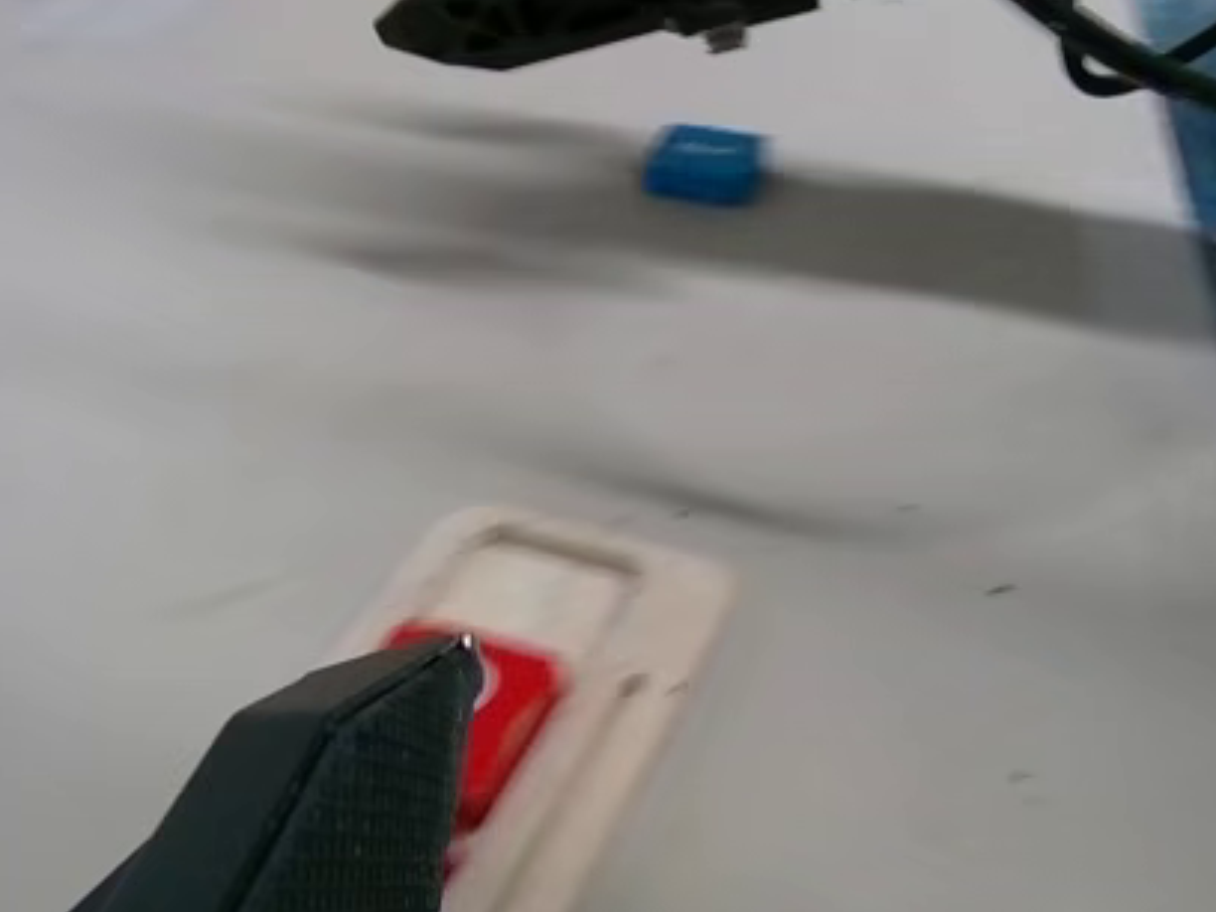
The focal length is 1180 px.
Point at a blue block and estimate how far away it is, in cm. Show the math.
Position in the image: (701, 168)
Edge pixels: (646, 157), (767, 173)
Span in pixels = √((767 - 646)² + (173 - 157)²) = 122 px
Physical span ≈ 3.4 cm
Depth = focal length × physical span / span in pixels = 1180 × 3.4 / 122 = 32.9 cm
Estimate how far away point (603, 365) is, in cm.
27.2
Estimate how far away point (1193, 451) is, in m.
0.264
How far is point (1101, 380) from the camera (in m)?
0.283
